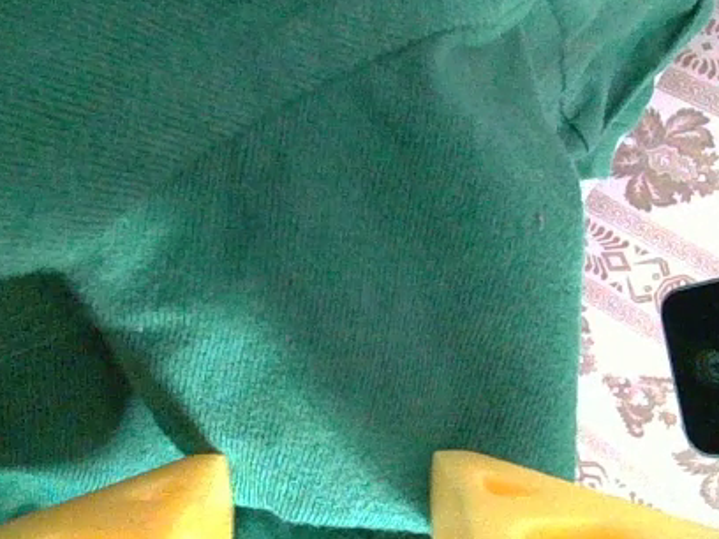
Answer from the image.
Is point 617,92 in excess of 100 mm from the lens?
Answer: yes
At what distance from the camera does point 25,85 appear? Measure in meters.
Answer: It's 0.059 m away.
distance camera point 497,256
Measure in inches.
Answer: It's roughly 3.6 in from the lens.
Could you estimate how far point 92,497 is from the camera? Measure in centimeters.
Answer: Around 7.7 cm.
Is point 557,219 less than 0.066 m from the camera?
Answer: no
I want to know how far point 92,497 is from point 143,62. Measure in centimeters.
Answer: About 4.8 cm.
